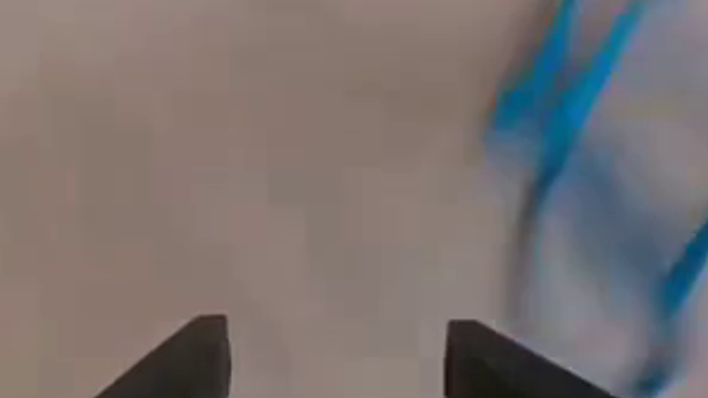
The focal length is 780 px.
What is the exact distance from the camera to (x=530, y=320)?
196 millimetres

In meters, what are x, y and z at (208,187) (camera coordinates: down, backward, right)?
(-0.003, -0.176, -0.034)

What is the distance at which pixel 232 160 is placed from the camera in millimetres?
174

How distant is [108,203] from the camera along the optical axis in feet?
0.57

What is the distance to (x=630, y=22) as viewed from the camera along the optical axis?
0.580 ft

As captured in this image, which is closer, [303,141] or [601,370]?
[303,141]

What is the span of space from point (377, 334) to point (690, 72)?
93 mm

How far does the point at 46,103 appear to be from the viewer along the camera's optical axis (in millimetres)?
165

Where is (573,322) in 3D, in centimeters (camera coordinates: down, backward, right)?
(3.1, -19.8, 5.4)

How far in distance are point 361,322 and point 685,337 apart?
82 millimetres

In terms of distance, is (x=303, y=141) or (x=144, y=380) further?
(x=303, y=141)

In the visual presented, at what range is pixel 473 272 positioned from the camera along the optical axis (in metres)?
0.19

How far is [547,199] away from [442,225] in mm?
25

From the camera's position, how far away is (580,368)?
0.20m

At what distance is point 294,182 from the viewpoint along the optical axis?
178 mm

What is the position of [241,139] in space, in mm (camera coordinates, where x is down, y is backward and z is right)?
(-13, -173, -26)

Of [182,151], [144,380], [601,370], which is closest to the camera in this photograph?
[144,380]

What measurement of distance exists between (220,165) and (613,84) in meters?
0.09

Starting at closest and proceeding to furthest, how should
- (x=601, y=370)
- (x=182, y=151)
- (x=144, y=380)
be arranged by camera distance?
(x=144, y=380) → (x=182, y=151) → (x=601, y=370)

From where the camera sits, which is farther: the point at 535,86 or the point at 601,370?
the point at 601,370

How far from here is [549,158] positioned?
0.18 metres

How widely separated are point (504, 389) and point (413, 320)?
0.349 feet

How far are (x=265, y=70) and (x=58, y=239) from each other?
0.06 m
